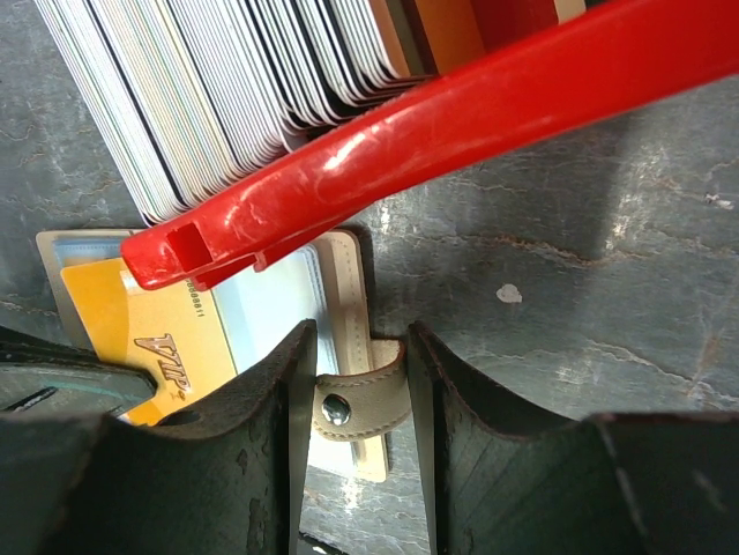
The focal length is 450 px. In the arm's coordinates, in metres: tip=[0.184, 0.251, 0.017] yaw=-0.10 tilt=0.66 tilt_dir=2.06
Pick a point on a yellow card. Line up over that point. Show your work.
Yellow card: pixel (165, 332)
Where the gripper would land: (370, 323)
Gap right in the picture ≈ -0.086 m
Gap up in the picture ≈ -0.015 m
Picture right, in the arm's axes = (cos(yaw), sin(yaw)) = (cos(-0.10), sin(-0.10)) = (0.995, -0.100)
Picture up, in the arm's axes = (-sin(yaw), cos(yaw)) = (0.100, 0.995)
Move = gap right × picture right + gap up × picture up = -0.086 × (0.995, -0.100) + (-0.015) × (0.100, 0.995) = (-0.087, -0.006) m
Goal = tip + move = (0.184, 0.251) + (-0.087, -0.006) = (0.097, 0.245) m
Length of the move = √((-0.087)² + (-0.006)²) = 0.087 m
Lined up to begin with (within 0.02 m)? 0.087 ≥ 0.02, so no
